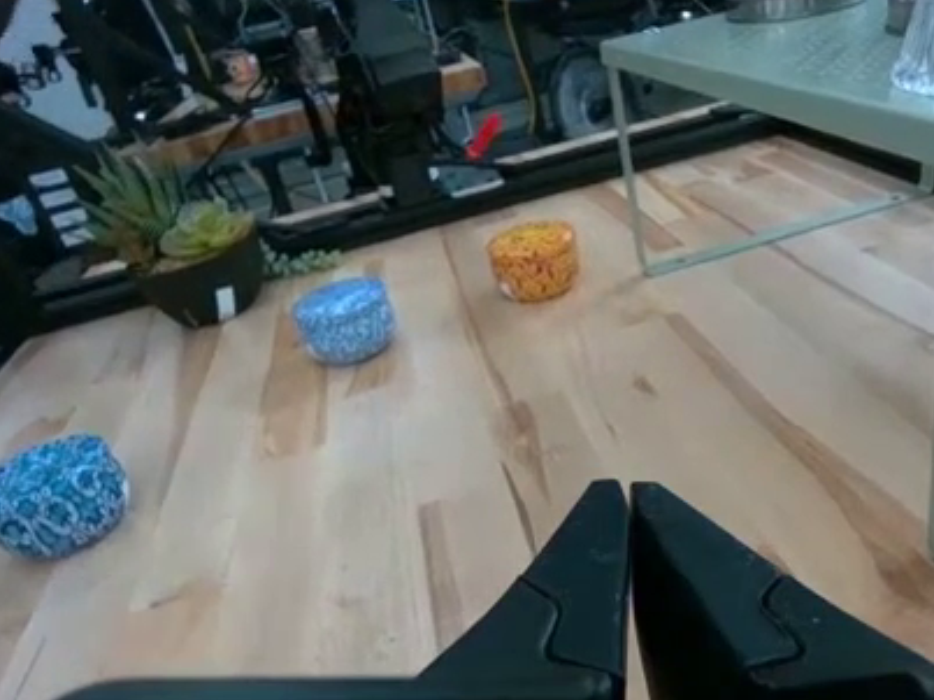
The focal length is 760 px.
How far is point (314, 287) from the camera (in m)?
0.632
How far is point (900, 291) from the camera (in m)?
0.437
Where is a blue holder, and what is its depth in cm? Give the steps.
Location: (342, 315)
Opposite edges: (302, 337), (391, 307)
Size in pixels = √((391 − 302)² + (337 − 307)²) = 94 px
True size ≈ 5.8 cm
Depth = focal length × true size ÷ size in pixels = 760 × 5.8 ÷ 94 = 46.9 cm
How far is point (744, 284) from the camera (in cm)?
48.1
